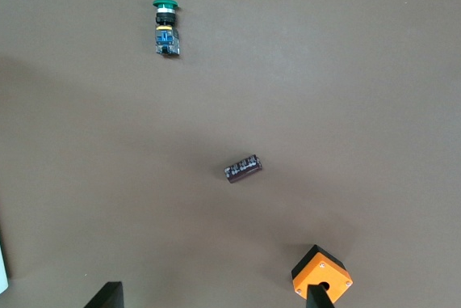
**Question:** Along the approach direction, how far is the orange box located at (x=320, y=275) past the fingertips, in cm? No need to be exact. Say it as you would aloud.
**Answer:** thirty-six centimetres

**Question:** Along the approach direction, how far is the green-capped button located at (x=166, y=27) past the fingertips, in cm? No need to be exact. Say it as you would aloud.
**Answer:** thirty-five centimetres

**Question:** Could you tell me how far to the left or right the green-capped button located at (x=166, y=27) is from the fingers, in cm? No need to be exact. Say it as you would aloud.
**Answer:** left ten centimetres

**Question:** Robot, how far up or down in your own frame do you need to shift to line up with the green-capped button located at (x=166, y=27), in cm? No need to be exact. Say it as you would aloud.
**Answer:** up twenty-five centimetres

**Question:** teleop check: sideways distance from claw to the orange box located at (x=320, y=275), in cm? No need to be exact. Say it as you would aloud.
**Answer:** right sixteen centimetres

